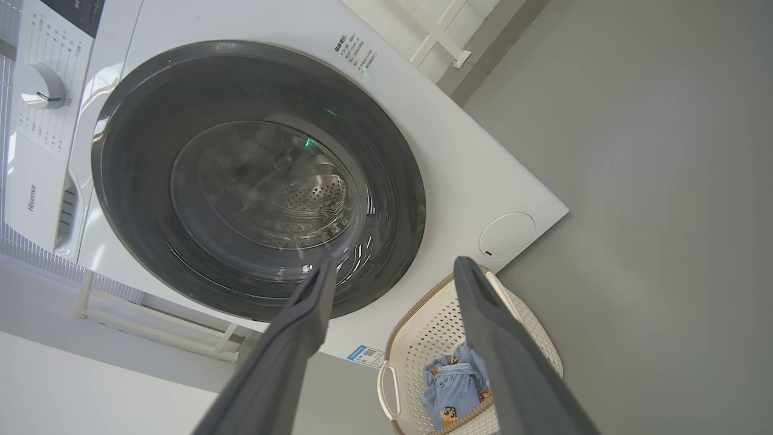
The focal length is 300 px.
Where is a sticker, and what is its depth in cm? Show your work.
Location: (352, 49)
Endpoints: (340, 38), (370, 64)
Apparent size = √((370 - 340)² + (64 - 38)²) = 40 px
Actual size ≈ 4.5 cm
Distance = focal length × actual size / apparent size = 300 × 4.5 / 40 = 33.8 cm
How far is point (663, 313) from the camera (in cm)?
36.8
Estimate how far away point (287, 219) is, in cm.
52.7
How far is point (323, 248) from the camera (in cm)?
55.4
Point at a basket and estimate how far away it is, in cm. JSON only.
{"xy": [427, 334], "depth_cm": 60.4}
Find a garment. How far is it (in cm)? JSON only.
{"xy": [455, 373], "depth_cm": 49.6}
